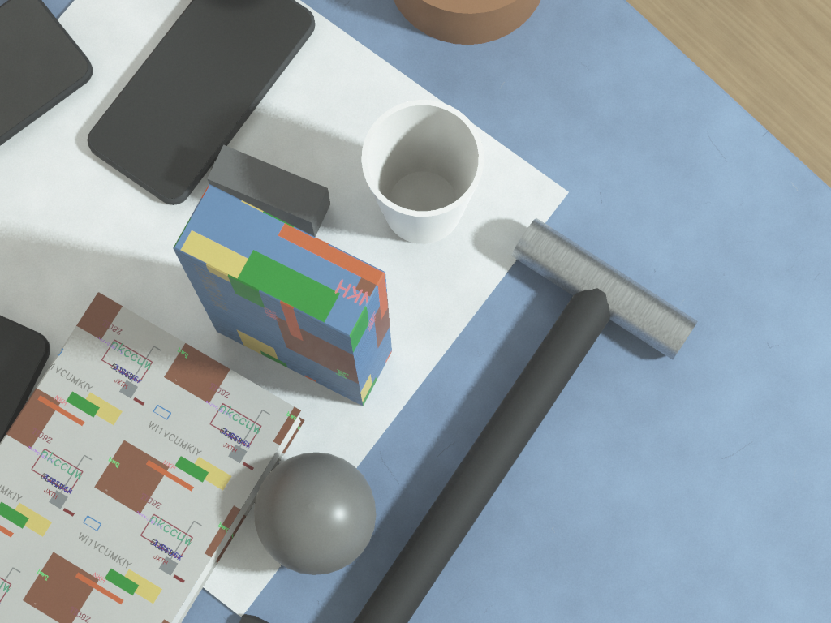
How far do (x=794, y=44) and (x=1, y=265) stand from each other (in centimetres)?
107.0

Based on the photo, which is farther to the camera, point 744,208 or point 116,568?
point 744,208

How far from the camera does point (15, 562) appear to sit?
3.151 ft

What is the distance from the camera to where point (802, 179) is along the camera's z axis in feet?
3.43

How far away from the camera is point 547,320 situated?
1026mm

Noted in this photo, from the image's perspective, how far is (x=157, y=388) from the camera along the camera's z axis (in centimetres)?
98.2

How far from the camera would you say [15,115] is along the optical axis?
1045mm

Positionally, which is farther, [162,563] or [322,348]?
[162,563]

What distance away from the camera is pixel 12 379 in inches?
39.71

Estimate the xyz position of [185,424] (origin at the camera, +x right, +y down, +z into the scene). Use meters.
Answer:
(-0.128, 0.063, 0.977)

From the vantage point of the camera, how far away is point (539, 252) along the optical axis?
39.65 inches

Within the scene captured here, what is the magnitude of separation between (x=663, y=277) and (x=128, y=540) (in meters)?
0.34

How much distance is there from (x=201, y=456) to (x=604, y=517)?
0.753ft

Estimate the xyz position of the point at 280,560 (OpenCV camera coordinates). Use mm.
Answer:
(-73, 134, 950)

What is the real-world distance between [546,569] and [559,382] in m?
0.11

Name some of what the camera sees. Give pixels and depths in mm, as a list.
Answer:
- block (271, 189): 1009 mm
- ball (315, 513): 932 mm

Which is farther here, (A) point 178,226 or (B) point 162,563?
(A) point 178,226

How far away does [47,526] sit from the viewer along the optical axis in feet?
3.17
